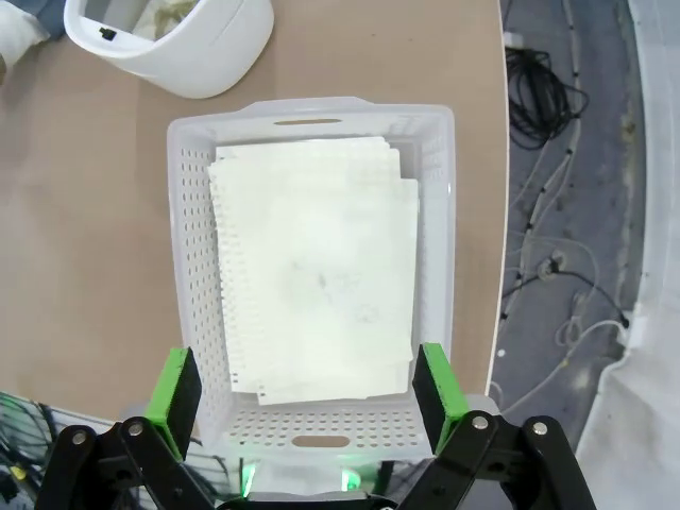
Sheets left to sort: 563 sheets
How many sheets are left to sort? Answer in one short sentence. There are 563 sheets left to sort.
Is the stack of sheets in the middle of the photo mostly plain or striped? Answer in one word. Plain
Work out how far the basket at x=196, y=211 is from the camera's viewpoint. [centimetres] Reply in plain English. Measured from the camera, the basket at x=196, y=211 is 30.7 centimetres away.
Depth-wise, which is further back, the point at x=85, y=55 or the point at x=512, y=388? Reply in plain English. For the point at x=85, y=55 versus the point at x=512, y=388, the deeper object is the point at x=512, y=388.
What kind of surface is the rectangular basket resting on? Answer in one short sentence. It is resting on a flat brown tabletop.
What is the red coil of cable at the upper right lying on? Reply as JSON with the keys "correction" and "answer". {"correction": "The coil of cable is black, not red.", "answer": "It is lying on the grey floor."}
